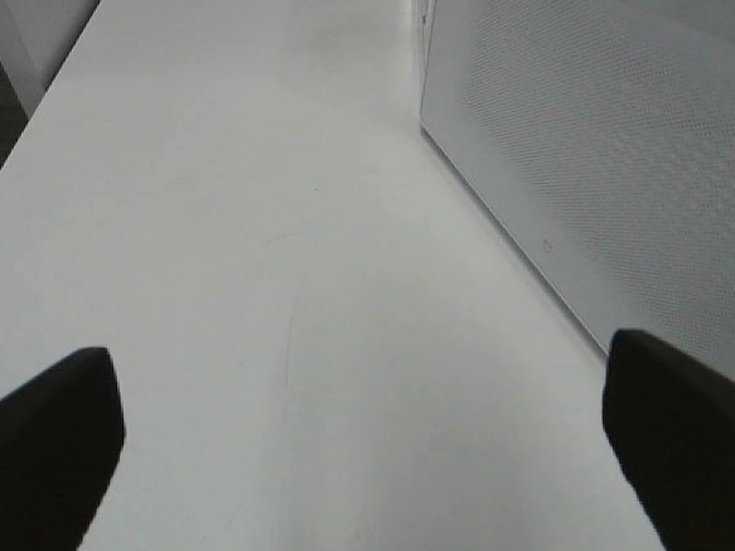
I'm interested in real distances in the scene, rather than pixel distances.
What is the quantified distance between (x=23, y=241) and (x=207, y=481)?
23.5cm

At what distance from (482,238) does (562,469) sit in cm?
17.6

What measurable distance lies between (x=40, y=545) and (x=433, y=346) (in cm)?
32.9

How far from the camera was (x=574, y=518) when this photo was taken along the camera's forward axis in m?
0.35

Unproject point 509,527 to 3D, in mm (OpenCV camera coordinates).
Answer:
(76, 135, 344)

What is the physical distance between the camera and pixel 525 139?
0.41 metres

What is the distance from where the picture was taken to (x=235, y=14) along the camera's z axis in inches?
25.85

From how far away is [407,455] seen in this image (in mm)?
366

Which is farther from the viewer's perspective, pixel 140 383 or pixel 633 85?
pixel 140 383

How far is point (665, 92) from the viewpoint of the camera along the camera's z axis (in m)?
0.30

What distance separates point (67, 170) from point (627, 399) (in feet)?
1.62

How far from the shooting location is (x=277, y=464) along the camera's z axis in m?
0.36

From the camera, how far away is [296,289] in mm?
436

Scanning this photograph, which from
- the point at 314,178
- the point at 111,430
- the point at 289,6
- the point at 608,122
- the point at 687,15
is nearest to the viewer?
the point at 111,430

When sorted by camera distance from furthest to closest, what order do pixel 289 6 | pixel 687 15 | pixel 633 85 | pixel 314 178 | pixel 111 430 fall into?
1. pixel 289 6
2. pixel 314 178
3. pixel 633 85
4. pixel 687 15
5. pixel 111 430

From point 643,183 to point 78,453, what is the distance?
30.5cm

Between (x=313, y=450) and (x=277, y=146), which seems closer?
(x=313, y=450)

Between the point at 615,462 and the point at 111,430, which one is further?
the point at 615,462

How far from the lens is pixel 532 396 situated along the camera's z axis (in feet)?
1.29

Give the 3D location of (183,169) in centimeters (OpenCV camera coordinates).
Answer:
(-15.1, -8.7, 50.7)

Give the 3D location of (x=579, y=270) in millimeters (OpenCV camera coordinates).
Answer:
(137, -3, 405)

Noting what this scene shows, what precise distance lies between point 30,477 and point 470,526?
29.1 cm

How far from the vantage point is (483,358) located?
0.41 m
